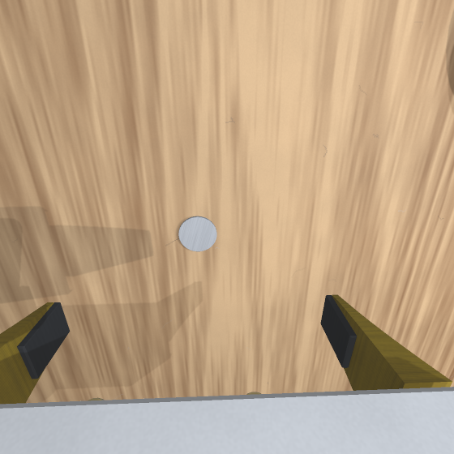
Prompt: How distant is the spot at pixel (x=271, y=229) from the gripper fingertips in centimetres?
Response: 8.9 centimetres.

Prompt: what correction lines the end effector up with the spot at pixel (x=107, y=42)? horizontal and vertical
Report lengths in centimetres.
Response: Left: 4.5 centimetres; up: 10.8 centimetres.

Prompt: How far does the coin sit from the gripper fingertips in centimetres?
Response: 7.4 centimetres.

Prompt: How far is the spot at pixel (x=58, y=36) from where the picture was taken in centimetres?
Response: 12.9 centimetres.

